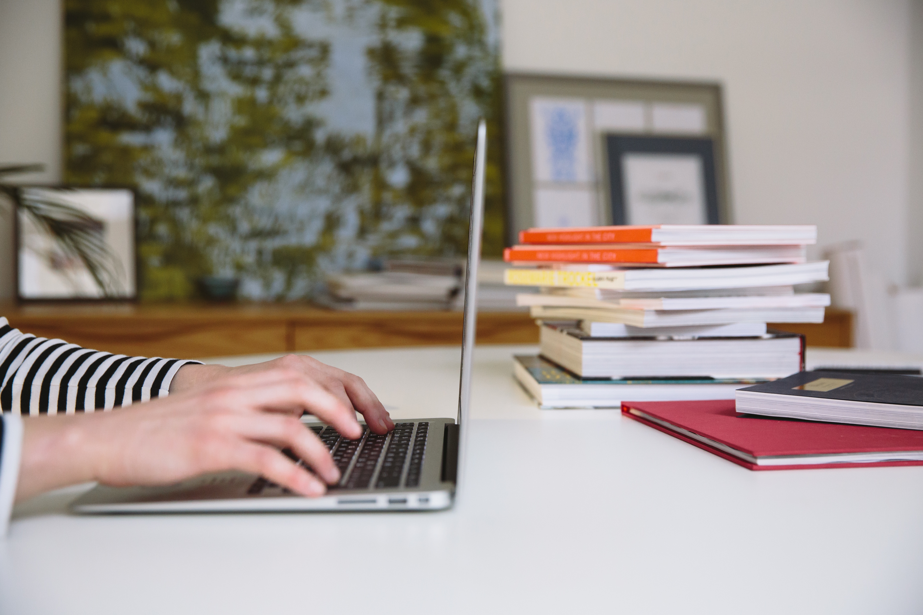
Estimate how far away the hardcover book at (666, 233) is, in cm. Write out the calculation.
Edges: (519, 233), (816, 233)
Physical size ≈ 34.8 cm
Apparent size = 816 − 519 = 297 px
Focal length ≈ 670 px
Depth = focal length × physical size ÷ apparent size = 670 × 34.8 ÷ 297 = 78.5 cm
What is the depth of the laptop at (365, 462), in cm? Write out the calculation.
Edges: (72, 509), (486, 125)
Physical size ≈ 40.5 cm
Apparent size = √((486 − 72)² + (509 − 125)²) = 565 px
Depth = focal length × physical size ÷ apparent size = 670 × 40.5 ÷ 565 = 48.0 cm
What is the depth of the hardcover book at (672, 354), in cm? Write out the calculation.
Edges: (541, 349), (805, 361)
Physical size ≈ 33.3 cm
Apparent size = √((805 − 541)² + (361 − 349)²) = 264 px
Depth = focal length × physical size ÷ apparent size = 670 × 33.3 ÷ 264 = 84.5 cm
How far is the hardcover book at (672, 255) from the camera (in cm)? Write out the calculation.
Edges: (502, 255), (806, 255)
Physical size ≈ 36.3 cm
Apparent size = 806 − 502 = 304 px
Depth = focal length × physical size ÷ apparent size = 670 × 36.3 ÷ 304 = 80.0 cm
